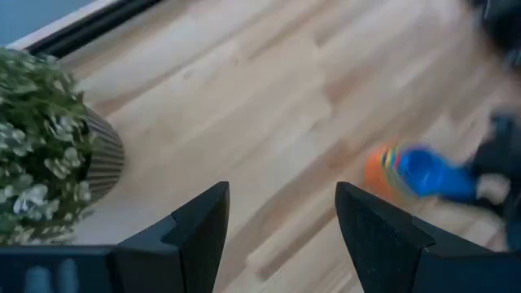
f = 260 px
- shift to point the gripper at the potted plant at pixel (x=41, y=138): Left: 15 cm / up: 0 cm
- the potted plant at pixel (x=41, y=138) depth along approach from the fingertips: 6 cm
